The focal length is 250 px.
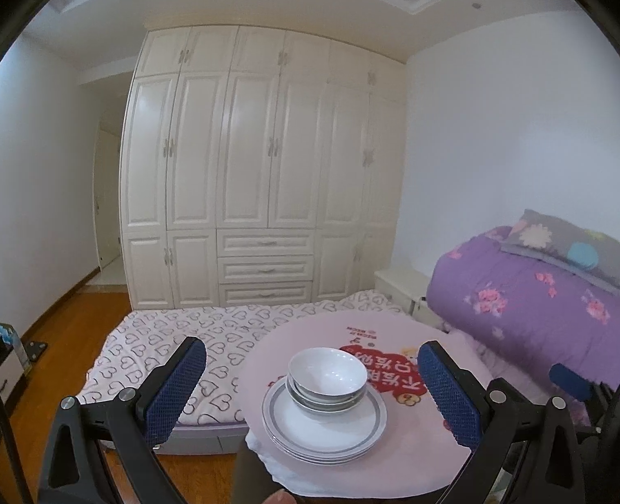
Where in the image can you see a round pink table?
[412,465]

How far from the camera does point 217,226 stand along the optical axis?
6.581 feet

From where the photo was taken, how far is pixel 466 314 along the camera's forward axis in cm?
76.6

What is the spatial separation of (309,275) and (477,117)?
1.91 m

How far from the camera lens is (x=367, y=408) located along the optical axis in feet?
1.26

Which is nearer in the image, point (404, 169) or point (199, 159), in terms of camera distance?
point (199, 159)

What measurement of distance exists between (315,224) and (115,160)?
297.8 cm

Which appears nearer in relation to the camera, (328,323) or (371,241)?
(328,323)

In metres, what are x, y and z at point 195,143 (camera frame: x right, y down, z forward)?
(-0.884, -0.857, 1.767)

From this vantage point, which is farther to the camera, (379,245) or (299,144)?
(379,245)

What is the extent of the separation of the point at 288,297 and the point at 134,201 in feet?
5.17

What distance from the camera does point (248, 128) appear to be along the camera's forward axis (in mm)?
1837

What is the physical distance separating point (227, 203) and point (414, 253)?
1641 mm

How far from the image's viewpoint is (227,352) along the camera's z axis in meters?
1.12

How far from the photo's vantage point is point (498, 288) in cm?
66.7

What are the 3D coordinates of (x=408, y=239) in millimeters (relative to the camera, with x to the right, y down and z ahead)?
(895, -115, 2254)

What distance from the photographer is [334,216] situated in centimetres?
223.3

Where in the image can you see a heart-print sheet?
[176, 340]

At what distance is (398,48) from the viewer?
5.626 ft
